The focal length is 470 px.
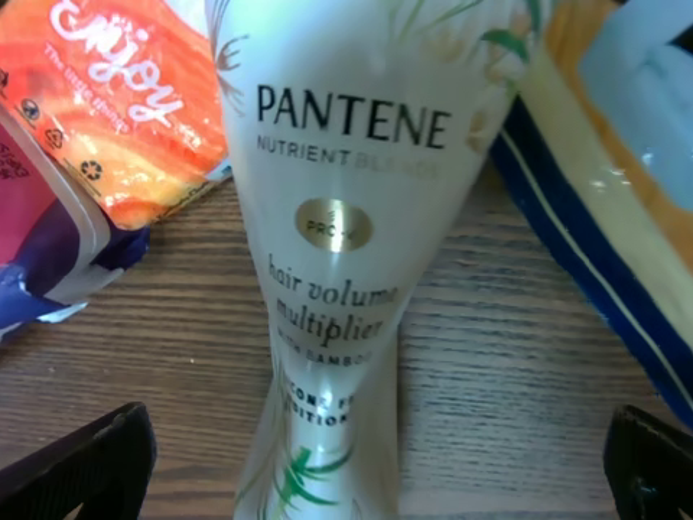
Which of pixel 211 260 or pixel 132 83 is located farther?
pixel 211 260

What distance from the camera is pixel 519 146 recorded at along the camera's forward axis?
0.312 ft

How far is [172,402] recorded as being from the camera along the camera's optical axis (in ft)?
0.565

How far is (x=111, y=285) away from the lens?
0.161 meters

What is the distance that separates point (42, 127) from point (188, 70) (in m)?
0.038

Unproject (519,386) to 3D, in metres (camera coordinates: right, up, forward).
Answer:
(0.052, -0.038, 0.138)

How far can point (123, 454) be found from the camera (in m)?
0.087

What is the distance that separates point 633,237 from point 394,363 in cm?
7.8

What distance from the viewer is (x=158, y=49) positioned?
0.099 meters

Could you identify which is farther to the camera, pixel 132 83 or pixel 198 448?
pixel 198 448

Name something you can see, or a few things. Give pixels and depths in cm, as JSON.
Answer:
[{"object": "shampoo tube", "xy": [351, 230], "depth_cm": 7.0}]

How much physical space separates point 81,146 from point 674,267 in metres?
0.126

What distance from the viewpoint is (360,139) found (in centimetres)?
6.5

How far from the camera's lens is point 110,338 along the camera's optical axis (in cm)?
16.9

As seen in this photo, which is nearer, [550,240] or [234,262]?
[550,240]

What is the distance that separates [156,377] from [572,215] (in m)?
0.146

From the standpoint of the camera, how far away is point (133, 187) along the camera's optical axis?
11.4 centimetres

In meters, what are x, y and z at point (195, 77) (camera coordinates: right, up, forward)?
(-0.032, 0.039, 0.101)
